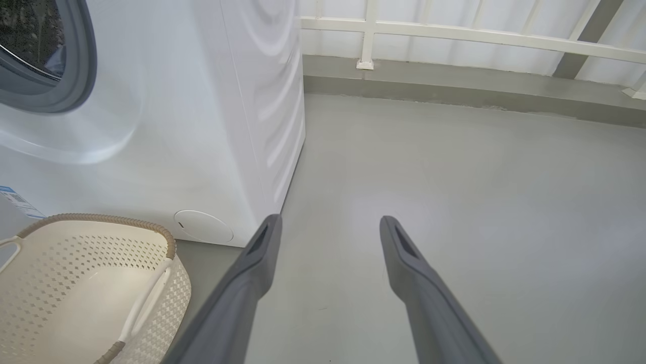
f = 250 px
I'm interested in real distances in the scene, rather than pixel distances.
Straight-line distance, pixel (263, 174) to pixel (294, 25): 30.7 centimeters.
Straight-line distance, the machine near (202, 126) to the basket near (101, 218): 26.1 centimeters.
Straight-line distance, the white railing near (454, 35) to pixel (286, 87): 71.0 centimeters.
Straight-line distance, pixel (316, 131) to pixel (232, 89): 47.9 centimeters.
